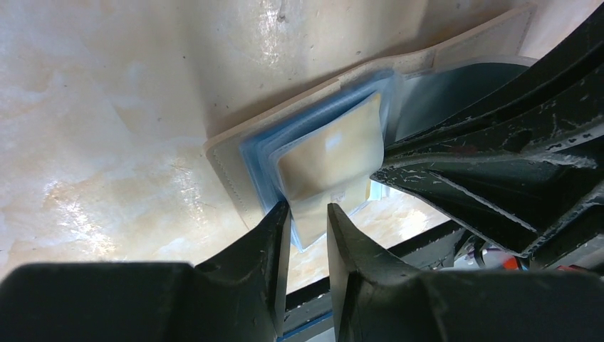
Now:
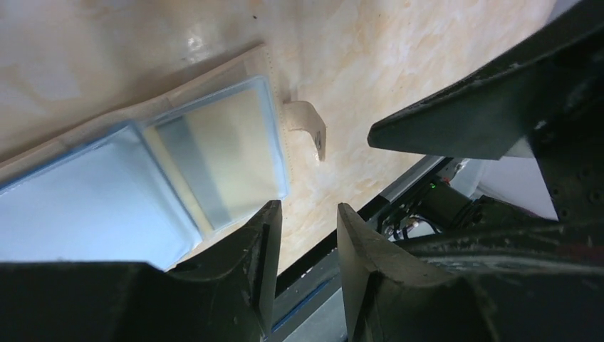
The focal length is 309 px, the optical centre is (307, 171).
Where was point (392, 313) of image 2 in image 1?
on the gripper
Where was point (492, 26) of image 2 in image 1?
out of view
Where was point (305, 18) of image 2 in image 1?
out of view
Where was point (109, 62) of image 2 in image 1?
out of view
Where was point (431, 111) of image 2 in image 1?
moved
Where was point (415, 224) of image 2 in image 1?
[493, 249]
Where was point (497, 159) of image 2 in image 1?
moved
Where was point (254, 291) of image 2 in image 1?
on the gripper
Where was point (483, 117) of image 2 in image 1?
moved
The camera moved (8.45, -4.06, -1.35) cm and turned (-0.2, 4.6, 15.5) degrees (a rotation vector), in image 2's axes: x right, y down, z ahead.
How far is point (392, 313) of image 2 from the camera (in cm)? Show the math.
Same point in image 1: it moves with the camera, so can't triangulate
Depth by eye ≈ 5.3 cm
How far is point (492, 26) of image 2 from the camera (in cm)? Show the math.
Same point in image 1: out of view, so can't triangulate
Depth by eye ≈ 33.0 cm
